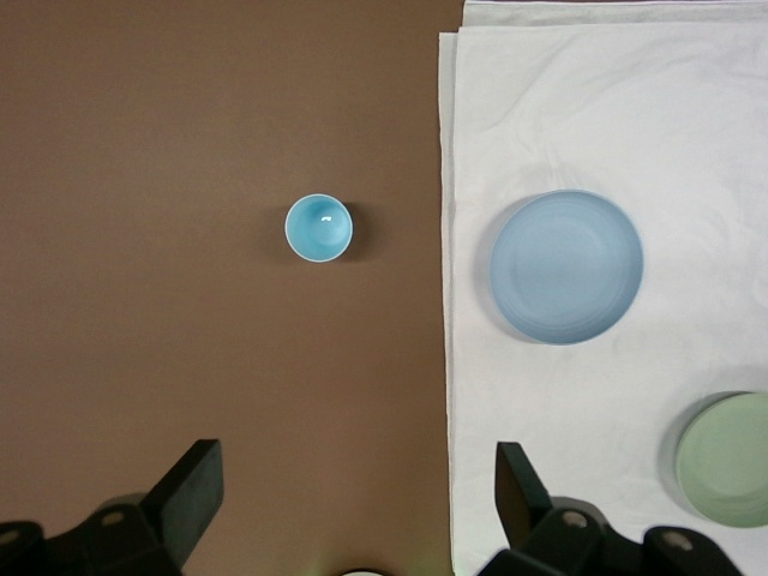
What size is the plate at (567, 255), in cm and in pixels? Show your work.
Actual size ≈ 19.8 cm
Opposite edges: (566, 191), (566, 343)
Size in the image = 343 − 191 = 152 px
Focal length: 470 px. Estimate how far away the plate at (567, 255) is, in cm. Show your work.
Depth = focal length × actual size / size in the image = 470 × 19.8 / 152 = 61.2 cm
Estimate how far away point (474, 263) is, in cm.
61.3
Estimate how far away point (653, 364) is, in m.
0.63
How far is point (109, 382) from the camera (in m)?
0.65
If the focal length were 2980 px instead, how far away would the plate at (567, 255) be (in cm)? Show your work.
Depth = focal length × actual size / size in the image = 2980 × 19.8 / 152 = 388.2 cm
